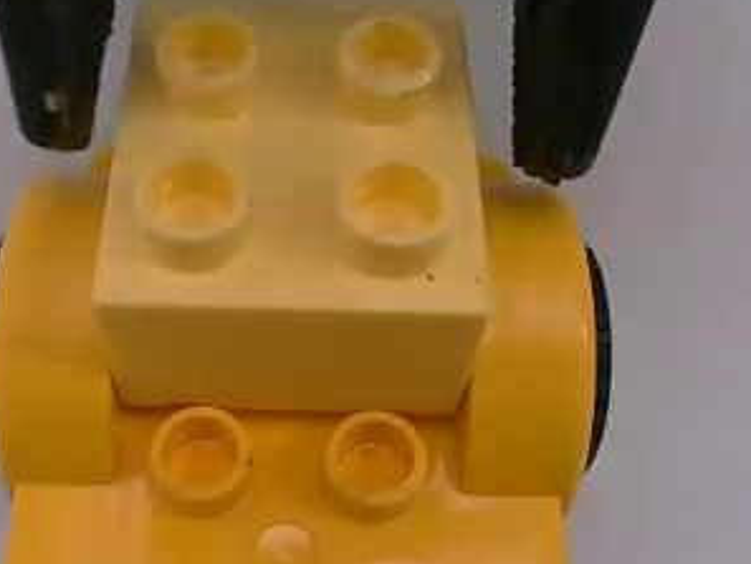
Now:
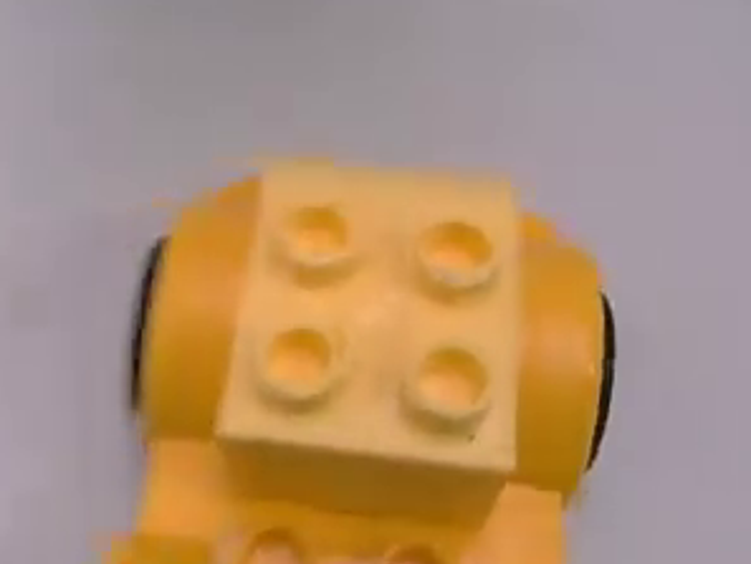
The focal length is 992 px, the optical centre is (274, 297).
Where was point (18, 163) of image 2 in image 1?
out of view
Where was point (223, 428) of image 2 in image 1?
moved
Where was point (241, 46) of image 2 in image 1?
out of view
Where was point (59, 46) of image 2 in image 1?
out of view
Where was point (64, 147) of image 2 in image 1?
out of view
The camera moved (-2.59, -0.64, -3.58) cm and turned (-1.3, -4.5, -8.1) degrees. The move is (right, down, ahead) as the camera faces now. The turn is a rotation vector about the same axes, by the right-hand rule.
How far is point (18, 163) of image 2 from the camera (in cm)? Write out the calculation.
Match in image 1: out of view, so can't triangulate
Estimated depth ≈ 18.0 cm
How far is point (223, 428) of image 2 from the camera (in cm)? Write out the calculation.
Match in image 1: it moved, so can't triangulate
Estimated depth ≈ 11.1 cm
